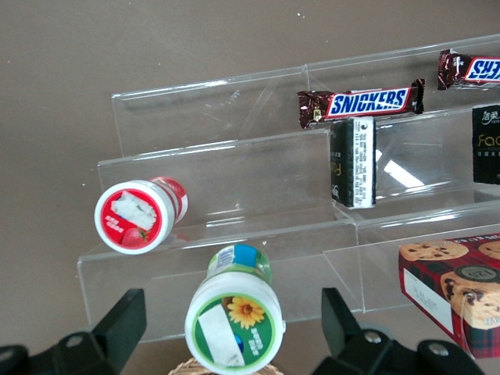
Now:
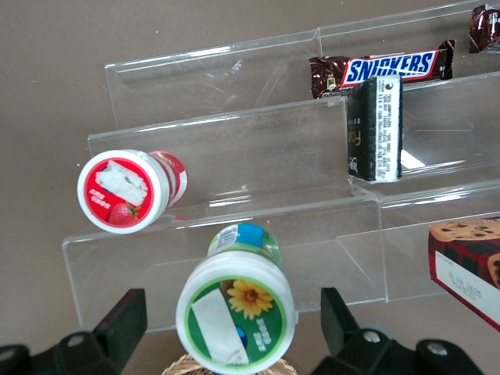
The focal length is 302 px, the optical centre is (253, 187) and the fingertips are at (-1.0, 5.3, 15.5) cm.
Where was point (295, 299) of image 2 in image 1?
[283, 311]
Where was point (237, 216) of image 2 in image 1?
[233, 237]
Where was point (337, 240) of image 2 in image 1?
[324, 254]
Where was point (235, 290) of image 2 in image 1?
[234, 305]
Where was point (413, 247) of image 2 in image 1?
[387, 263]
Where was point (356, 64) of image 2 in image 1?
[339, 98]
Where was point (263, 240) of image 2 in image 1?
[256, 259]
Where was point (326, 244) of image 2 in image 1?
[312, 259]
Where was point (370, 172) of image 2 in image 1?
[349, 199]
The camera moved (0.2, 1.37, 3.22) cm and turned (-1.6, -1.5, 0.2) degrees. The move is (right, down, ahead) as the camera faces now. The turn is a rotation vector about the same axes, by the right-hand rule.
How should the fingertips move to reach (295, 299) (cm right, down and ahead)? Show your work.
Match in image 1: (283, 311)
Lens distortion: small
Corrected for the turn = (283, 311) rotated by (1.6, 1.5, -0.2) degrees = (291, 301)
Disparity in x = 291 - 295 = -4 px, too small to triangulate
Estimated depth: about 22.5 cm
Right of the camera = (x - centre x) * depth / focal length = (295 - 253) * 22.5 / 302 = 3.1 cm
Down from the camera = (y - centre y) * depth / focal length = (299 - 187) * 22.5 / 302 = 8.3 cm
From the fingertips = (right, down, depth) - fingertips = (3.1, 8.3, 22.5) - (-1.0, 5.3, 15.5) = (4.1, 3.0, 7.0) cm
Between the fingers? no
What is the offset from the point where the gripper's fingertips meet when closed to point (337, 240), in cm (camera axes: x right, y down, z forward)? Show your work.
Match in image 1: (324, 254)
Lens distortion: small
Corrected for the turn = (324, 254) rotated by (1.6, 1.5, -0.2) degrees = (332, 245)
Disparity in x = 332 - 337 = -5 px, too small to triangulate
Estimated depth: about 22.0 cm
Right of the camera = (x - centre x) * depth / focal length = (337 - 253) * 22.0 / 302 = 6.1 cm
Down from the camera = (y - centre y) * depth / focal length = (240 - 187) * 22.0 / 302 = 3.9 cm
From the fingertips = (right, down, depth) - fingertips = (6.1, 3.9, 22.0) - (-1.0, 5.3, 15.5) = (7.1, -1.4, 6.5) cm
Between the fingers? no
